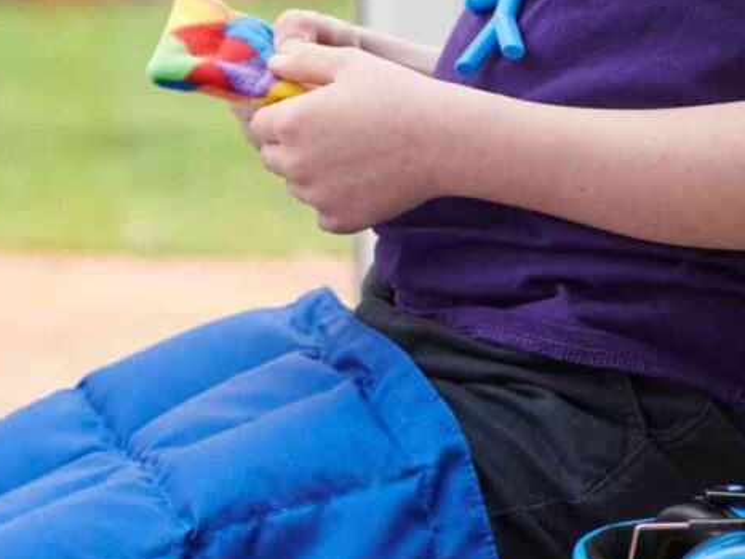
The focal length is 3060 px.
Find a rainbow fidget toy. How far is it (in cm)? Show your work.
Location: (218, 51)
Opposite edges: (167, 24), (298, 95)
Apparent size = √((298 - 167)² + (95 - 24)²) = 149 px
Real size ≈ 9.6 cm
Depth = focal length × real size / apparent size = 3060 × 9.6 / 149 = 197.2 cm
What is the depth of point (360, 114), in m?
1.830
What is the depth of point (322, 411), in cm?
185.9
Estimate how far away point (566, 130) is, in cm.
179.4
